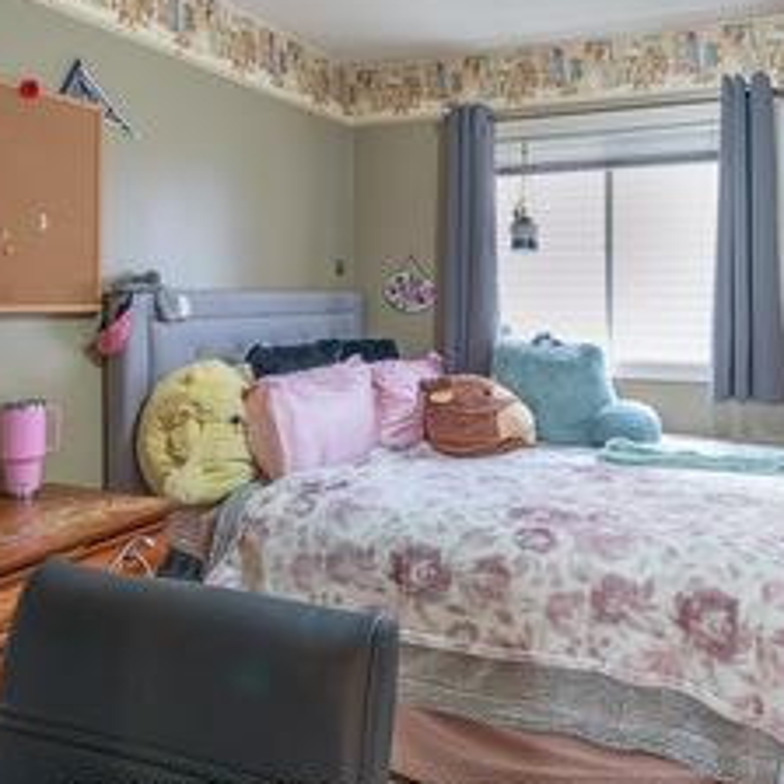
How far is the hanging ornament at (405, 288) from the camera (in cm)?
413.7
